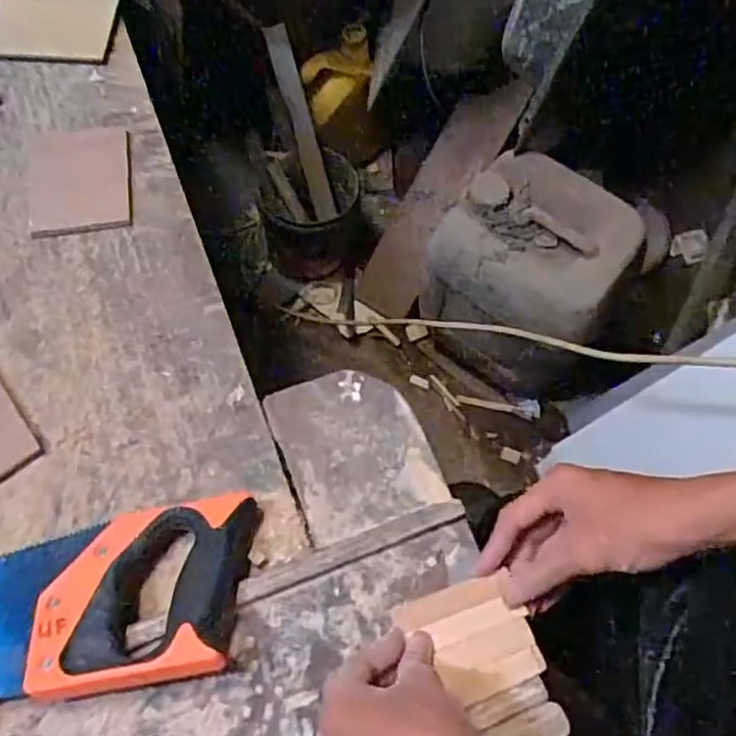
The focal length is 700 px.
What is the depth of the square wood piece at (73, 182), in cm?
65.6
